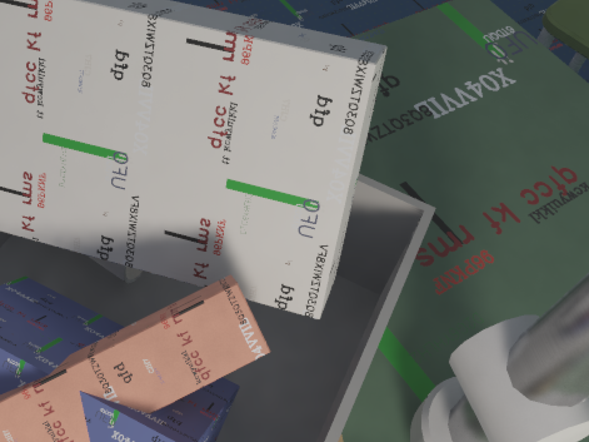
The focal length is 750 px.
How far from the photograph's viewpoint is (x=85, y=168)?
46.1 centimetres

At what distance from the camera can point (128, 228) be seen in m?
0.47

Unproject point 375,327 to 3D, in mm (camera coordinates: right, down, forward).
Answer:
(50, 66, 467)

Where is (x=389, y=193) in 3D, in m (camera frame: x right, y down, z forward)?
(0.067, -0.020, 0.534)

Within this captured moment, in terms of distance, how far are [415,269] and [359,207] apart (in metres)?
0.12

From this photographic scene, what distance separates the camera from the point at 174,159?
0.45 m

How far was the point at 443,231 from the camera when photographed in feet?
2.23

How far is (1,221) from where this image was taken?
490mm

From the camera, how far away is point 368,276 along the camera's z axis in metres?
0.61

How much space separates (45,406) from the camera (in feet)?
1.33

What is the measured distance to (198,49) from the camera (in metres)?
0.42

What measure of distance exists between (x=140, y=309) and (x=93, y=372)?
167 millimetres

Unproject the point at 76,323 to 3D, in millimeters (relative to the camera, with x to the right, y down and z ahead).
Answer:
(-141, 67, 482)

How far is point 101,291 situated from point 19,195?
125mm

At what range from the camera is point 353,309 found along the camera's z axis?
2.000 feet
